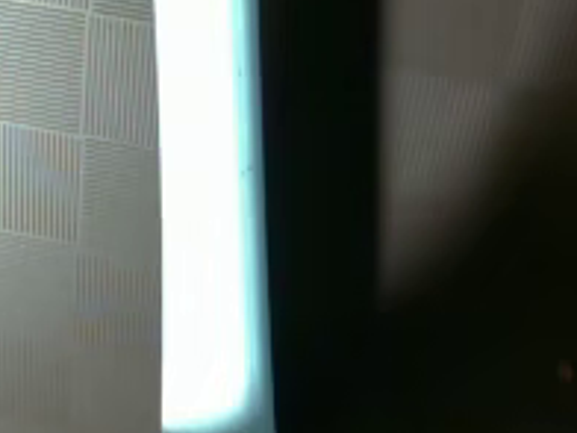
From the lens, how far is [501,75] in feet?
0.273

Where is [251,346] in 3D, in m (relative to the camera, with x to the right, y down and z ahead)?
(-0.004, 0.012, 0.093)

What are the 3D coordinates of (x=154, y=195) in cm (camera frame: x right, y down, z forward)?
(-1.3, -0.2, 9.3)

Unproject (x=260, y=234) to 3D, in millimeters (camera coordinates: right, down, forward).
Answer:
(-3, 2, 90)

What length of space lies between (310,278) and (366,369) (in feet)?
0.039

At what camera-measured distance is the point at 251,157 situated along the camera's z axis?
87 millimetres

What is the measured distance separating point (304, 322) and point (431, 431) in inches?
0.72

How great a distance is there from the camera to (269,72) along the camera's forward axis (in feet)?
0.280

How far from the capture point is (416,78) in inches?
3.32

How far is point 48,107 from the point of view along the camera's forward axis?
0.295ft

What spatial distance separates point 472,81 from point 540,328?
0.026m

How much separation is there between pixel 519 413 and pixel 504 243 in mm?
20

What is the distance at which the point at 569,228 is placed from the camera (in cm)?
8.9

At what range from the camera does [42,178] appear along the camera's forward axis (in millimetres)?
94

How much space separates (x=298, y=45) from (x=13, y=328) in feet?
0.148

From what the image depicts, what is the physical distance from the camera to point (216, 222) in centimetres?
8.9

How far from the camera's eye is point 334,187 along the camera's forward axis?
90 mm
